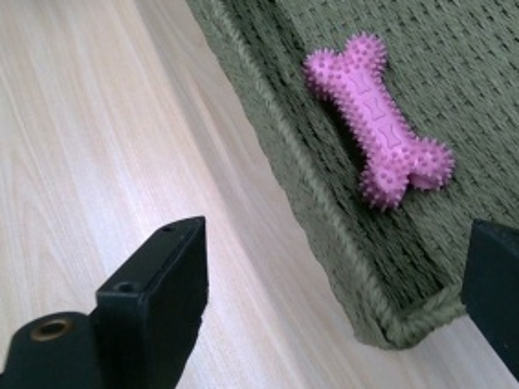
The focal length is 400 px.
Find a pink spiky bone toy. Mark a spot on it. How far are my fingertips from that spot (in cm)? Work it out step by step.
Where the fingertips would meet: pixel (328, 235), depth ≈ 11.2 cm
Pink spiky bone toy: pixel (380, 122), depth ≈ 24.1 cm
Ahead = object depth - fingertip depth = 24.1 - 11.2 = 12.9 cm
Right of the fingertips ≈ 4.2 cm
Down from the fingertips ≈ -6.1 cm
Straight-line distance = √(ahead² + right² + down²) = √(12.9² + 4.2² + (-6.1)²) = 14.9 cm
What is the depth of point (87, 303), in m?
0.26
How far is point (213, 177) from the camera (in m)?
0.28
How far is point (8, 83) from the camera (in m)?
0.33
